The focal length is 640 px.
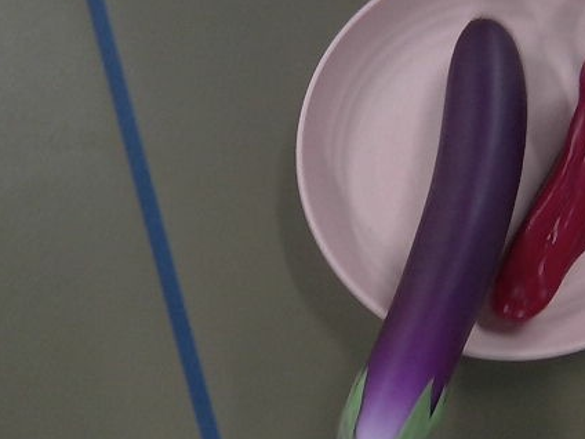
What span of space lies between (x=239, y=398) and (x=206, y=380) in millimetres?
21

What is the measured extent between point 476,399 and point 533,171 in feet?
0.393

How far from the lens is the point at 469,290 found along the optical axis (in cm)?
25.9

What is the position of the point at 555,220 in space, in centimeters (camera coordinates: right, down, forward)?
(11.8, 0.0, 27.9)

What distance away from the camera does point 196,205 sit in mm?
356

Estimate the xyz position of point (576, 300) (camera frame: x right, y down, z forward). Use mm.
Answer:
(137, 39, 298)

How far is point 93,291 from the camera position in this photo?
365 millimetres

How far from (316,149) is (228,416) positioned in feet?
0.491

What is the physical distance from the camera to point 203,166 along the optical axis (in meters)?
0.358

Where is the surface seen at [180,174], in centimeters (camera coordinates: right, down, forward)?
(-6.1, -2.4, 36.0)

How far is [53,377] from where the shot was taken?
366 millimetres

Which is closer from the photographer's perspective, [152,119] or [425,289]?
[425,289]

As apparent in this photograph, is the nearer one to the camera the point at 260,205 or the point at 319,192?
the point at 319,192

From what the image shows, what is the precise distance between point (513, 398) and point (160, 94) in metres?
0.250

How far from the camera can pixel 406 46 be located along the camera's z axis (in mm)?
329

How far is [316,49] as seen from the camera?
1.152ft

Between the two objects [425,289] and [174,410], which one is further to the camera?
[174,410]

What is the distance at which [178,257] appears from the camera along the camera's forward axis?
1.169ft

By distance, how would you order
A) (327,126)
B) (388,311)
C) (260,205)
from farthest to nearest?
(260,205), (327,126), (388,311)

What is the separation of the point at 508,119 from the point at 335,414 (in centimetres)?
17.3

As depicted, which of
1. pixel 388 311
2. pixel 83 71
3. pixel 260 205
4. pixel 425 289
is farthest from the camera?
pixel 83 71

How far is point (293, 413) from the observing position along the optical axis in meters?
0.337

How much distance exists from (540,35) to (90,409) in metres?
0.311
